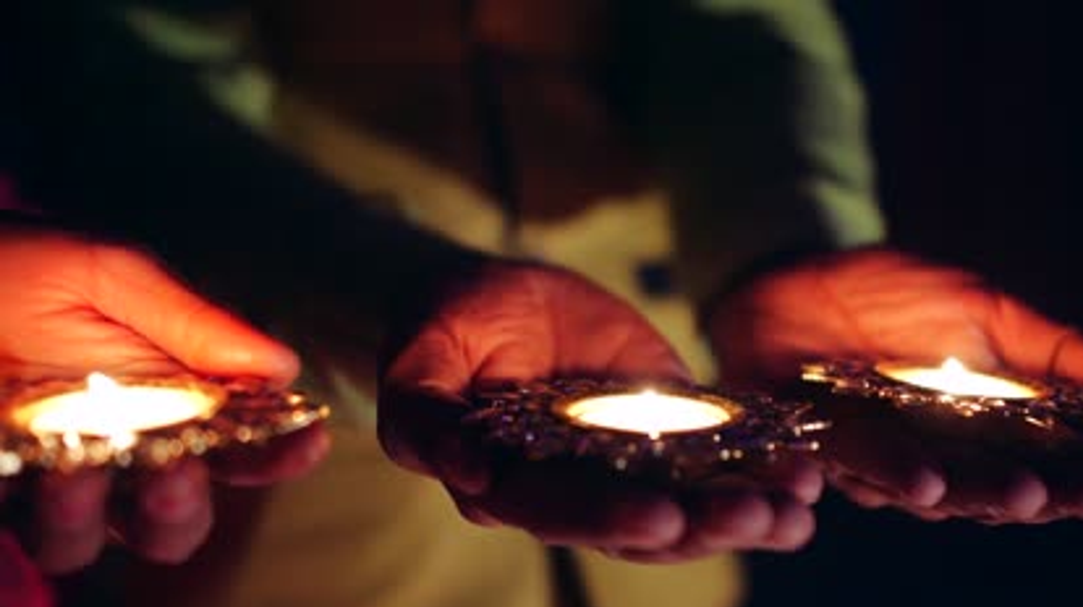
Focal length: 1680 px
Give the depth of the surface at x=529, y=464 relative to the camera. (in cm) Use a full sentence. Answer: Seen from the camera, the surface at x=529, y=464 lies at a depth of 32.3cm.
Which one is less deep in the scene, the surface at x=503, y=168 or the lit candle at x=113, y=409? Use a full sentence. Answer: Between the surface at x=503, y=168 and the lit candle at x=113, y=409, the one more in the foreground is the lit candle at x=113, y=409.
What's the camera's distance to the candle wax at x=647, y=412 (cm)? Use a full sentence. Answer: The camera is separated from the candle wax at x=647, y=412 by 36.2cm.
Looking at this photo, what's the depth of the surface at x=550, y=145 (cm)? Tell me briefly. Answer: Measured from the camera, the surface at x=550, y=145 is 46.4cm away.
